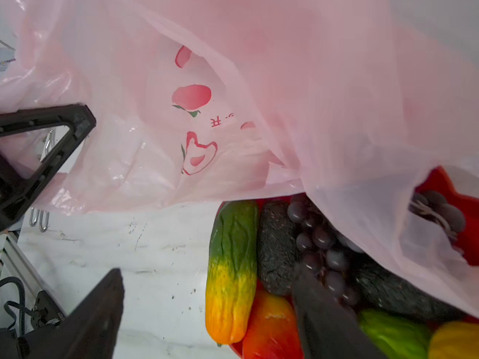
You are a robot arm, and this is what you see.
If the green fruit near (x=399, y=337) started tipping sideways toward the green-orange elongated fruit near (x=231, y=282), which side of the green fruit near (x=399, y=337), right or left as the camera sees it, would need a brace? left
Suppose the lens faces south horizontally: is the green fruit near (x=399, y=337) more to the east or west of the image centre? west
